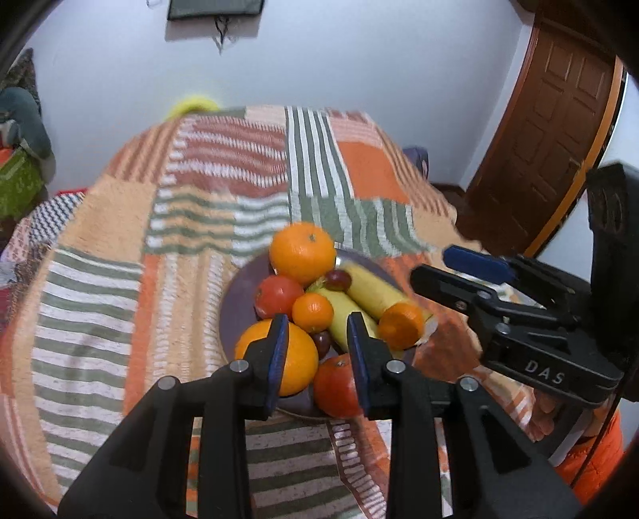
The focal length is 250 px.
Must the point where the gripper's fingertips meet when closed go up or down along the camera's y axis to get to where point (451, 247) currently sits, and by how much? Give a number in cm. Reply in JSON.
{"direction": "up", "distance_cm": 4.2}

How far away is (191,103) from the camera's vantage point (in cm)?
81.2

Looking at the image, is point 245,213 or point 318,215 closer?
point 245,213

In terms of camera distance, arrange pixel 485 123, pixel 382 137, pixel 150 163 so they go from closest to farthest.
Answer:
pixel 150 163, pixel 382 137, pixel 485 123

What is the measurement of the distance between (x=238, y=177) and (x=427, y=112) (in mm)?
1470

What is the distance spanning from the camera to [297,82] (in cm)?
94.0

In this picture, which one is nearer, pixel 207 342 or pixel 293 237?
pixel 207 342

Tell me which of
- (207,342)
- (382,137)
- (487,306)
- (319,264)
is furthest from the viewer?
(382,137)

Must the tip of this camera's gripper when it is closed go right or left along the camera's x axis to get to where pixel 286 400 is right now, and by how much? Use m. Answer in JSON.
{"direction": "left", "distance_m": 0.026}

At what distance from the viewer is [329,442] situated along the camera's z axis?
0.150 m

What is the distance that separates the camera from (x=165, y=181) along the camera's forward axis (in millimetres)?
278

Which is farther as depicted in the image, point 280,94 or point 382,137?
point 280,94

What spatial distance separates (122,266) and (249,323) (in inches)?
6.49

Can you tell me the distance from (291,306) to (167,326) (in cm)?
12.4

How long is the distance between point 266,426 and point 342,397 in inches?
2.70

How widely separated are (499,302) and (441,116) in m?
1.721

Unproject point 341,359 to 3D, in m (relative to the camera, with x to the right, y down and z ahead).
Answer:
(0.015, 0.074, 0.167)

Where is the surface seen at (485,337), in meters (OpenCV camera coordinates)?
(0.067, 0.032, 0.079)

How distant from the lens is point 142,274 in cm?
22.0

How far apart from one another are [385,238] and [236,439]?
342 millimetres

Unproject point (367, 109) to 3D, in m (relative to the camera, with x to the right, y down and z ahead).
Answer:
(0.259, -0.815, 1.158)

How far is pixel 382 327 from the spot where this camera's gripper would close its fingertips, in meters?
0.070

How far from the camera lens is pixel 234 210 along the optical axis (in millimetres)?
311

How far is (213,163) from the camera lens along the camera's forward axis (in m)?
0.314

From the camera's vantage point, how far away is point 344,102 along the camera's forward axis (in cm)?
109.2

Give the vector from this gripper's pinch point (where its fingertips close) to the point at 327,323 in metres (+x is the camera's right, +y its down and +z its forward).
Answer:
(0.006, 0.019, 0.064)

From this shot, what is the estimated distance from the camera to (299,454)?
0.140 m
